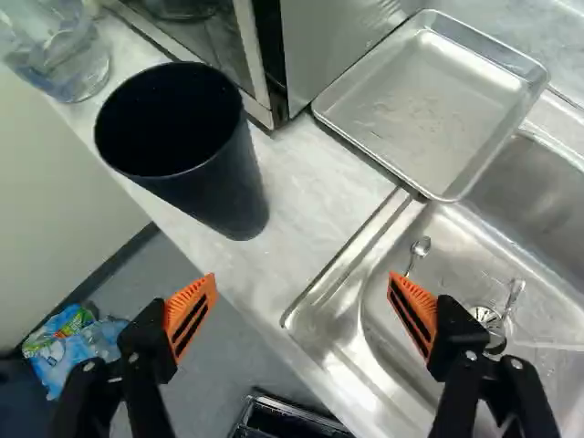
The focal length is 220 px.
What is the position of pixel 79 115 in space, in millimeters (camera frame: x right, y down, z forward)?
(-351, -181, 336)

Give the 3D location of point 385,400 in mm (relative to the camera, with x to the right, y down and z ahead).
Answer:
(90, 180, 225)

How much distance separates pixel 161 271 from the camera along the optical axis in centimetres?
102.8

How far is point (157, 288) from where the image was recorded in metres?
1.006

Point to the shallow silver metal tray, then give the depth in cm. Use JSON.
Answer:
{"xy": [424, 109], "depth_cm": 31.9}

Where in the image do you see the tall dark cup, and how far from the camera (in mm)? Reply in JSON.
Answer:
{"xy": [223, 182], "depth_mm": 141}

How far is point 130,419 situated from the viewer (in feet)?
0.262

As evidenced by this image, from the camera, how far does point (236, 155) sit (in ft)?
0.442

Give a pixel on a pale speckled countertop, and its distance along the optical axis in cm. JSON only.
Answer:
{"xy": [310, 174], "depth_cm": 29.9}

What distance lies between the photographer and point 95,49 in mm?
326

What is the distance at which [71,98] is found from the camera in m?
0.331

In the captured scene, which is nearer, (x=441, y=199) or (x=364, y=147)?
(x=441, y=199)

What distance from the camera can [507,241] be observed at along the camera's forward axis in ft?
1.431

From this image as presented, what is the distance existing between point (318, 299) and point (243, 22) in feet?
0.902

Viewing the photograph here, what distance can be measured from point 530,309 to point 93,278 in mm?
1595

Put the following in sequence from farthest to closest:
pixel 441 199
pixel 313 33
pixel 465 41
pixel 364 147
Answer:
pixel 465 41, pixel 364 147, pixel 441 199, pixel 313 33

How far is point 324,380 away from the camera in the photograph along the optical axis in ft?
0.730

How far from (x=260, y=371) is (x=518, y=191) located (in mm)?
988

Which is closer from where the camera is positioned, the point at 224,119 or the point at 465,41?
the point at 224,119

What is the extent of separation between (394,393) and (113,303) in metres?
1.245
